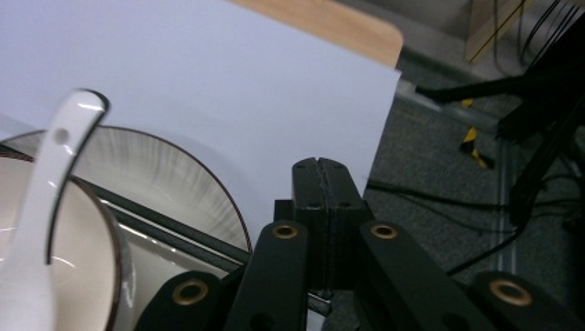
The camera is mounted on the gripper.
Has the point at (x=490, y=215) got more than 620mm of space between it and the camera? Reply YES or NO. YES
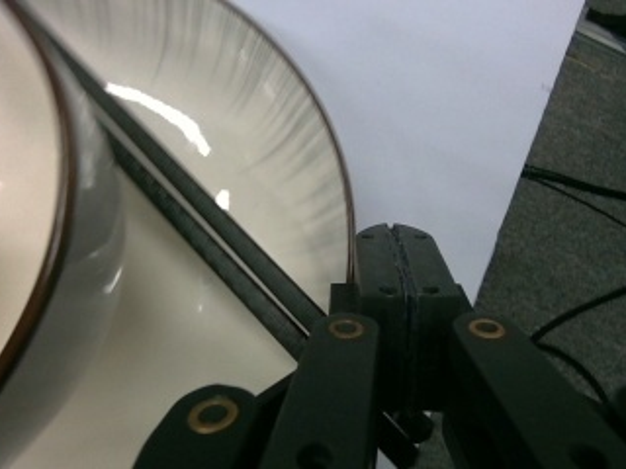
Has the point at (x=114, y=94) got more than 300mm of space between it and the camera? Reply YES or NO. NO
